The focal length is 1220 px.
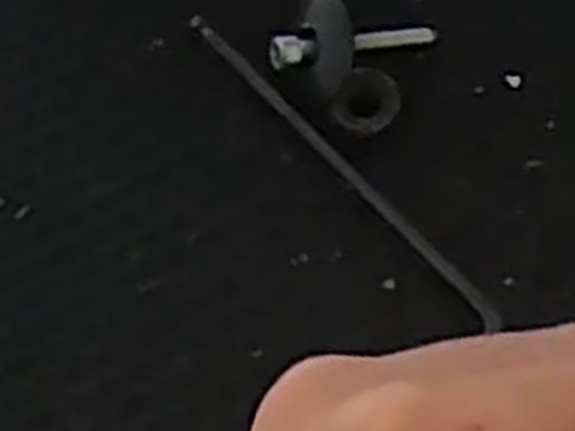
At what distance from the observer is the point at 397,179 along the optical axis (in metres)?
0.320

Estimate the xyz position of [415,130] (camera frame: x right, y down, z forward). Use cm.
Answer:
(3.4, -2.3, 32.4)

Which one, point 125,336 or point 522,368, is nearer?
point 522,368

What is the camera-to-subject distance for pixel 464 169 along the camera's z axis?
321mm

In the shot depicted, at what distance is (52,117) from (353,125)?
0.260ft

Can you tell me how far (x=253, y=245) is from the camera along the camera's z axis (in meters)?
0.316

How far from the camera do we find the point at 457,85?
32.9cm

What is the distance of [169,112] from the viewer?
32.7cm

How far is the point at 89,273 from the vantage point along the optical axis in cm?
31.3

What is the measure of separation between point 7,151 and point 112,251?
3.8cm

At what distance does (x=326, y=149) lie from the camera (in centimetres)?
32.2

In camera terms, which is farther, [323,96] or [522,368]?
[323,96]

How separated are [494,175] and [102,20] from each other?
115mm

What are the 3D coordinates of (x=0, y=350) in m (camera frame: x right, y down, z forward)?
(-0.070, 0.033, 0.306)

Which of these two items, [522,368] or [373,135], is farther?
[373,135]

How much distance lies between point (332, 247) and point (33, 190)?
0.078 meters

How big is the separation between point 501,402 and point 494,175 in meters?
0.154

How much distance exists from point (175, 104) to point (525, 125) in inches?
3.69

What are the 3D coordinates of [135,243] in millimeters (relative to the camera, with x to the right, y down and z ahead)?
(-39, 7, 316)

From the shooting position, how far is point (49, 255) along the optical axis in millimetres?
313

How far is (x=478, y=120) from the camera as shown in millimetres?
325
